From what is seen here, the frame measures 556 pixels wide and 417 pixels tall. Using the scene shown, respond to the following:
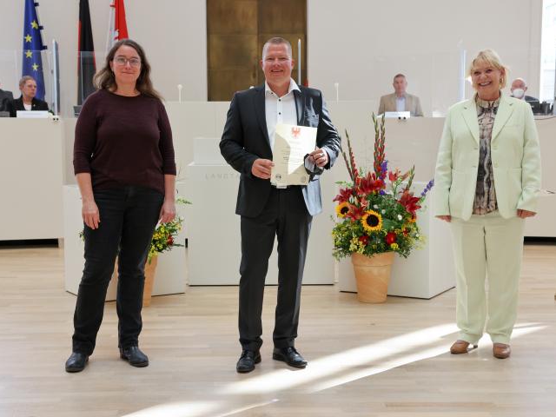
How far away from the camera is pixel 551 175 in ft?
24.2

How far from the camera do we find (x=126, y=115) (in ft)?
10.7

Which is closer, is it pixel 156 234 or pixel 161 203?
pixel 161 203

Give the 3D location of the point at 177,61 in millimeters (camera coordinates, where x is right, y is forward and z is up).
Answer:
(-1400, 10307, 2055)

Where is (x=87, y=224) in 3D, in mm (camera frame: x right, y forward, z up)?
(-844, 3274, -71)

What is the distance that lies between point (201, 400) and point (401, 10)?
27.7 feet

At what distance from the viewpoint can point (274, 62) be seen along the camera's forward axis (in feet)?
10.5

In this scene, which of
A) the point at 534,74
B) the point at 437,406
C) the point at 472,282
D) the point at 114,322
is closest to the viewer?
the point at 437,406

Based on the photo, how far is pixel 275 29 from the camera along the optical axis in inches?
411

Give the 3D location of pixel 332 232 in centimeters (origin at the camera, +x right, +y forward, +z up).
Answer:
(36, 493, -16)

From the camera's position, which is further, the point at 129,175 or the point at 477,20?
the point at 477,20

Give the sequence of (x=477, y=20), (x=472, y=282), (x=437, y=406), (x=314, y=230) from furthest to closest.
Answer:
(x=477, y=20) → (x=314, y=230) → (x=472, y=282) → (x=437, y=406)

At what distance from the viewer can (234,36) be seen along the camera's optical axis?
10.4m

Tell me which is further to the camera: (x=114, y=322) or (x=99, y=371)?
(x=114, y=322)

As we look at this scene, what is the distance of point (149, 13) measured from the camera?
10.2 m

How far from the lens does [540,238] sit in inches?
304

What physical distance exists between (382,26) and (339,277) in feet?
20.2

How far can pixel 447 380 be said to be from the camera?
129 inches

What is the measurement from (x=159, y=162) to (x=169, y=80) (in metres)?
7.05

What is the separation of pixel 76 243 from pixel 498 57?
3.10 m

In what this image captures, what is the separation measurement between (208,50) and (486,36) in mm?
3941

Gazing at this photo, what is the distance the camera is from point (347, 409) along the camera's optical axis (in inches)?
115

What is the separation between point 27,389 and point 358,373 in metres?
1.46
